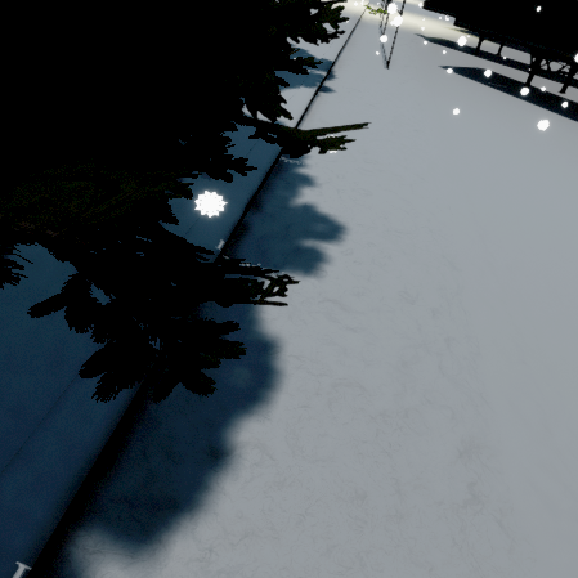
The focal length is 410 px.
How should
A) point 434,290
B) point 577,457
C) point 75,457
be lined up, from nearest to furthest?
point 75,457
point 577,457
point 434,290

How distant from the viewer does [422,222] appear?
16.6 ft

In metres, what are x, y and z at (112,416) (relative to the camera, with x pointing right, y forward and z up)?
(-0.97, 2.41, -0.70)

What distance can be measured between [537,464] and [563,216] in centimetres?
457

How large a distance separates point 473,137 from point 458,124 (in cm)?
79

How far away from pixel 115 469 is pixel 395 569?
157cm

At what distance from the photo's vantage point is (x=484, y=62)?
1677 centimetres

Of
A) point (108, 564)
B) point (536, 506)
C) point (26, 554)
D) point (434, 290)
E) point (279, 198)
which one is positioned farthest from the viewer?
point (279, 198)

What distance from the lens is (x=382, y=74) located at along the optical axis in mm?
11288

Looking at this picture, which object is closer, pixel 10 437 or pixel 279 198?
pixel 10 437

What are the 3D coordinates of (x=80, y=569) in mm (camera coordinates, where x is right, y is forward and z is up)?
(-945, 2039, -1272)

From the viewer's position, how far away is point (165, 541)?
2154mm

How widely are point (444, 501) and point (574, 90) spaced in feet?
59.7

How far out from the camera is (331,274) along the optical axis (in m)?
3.91

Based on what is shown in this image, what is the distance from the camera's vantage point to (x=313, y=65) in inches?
201

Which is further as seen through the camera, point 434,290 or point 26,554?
point 434,290

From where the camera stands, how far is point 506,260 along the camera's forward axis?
4759 millimetres

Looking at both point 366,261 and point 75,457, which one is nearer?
point 75,457

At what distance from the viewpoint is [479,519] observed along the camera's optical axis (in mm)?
2448

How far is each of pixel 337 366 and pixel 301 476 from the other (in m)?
0.87

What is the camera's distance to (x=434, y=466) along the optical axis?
263 cm

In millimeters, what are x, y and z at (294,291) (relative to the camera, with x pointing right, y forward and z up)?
(57, 3675, -9)

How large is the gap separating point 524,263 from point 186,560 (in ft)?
15.0
